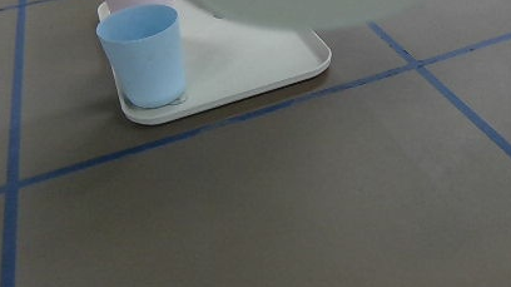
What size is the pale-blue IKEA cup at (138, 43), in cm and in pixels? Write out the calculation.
Real size ~ 10.4 cm
Edge pixels: (135, 7), (146, 107)
Apparent size = sqrt((146 - 135)**2 + (107 - 7)**2) = 101 px
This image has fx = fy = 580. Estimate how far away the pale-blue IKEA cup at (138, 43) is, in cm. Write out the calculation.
Distance = focal length * real size / apparent size = 580 * 10.4 / 101 = 59.7 cm
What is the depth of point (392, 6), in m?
0.236
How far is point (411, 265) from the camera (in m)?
0.402
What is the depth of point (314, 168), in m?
0.491
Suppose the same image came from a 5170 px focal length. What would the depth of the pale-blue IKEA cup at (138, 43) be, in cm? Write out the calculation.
Distance = focal length * real size / apparent size = 5170 * 10.4 / 101 = 532.4 cm
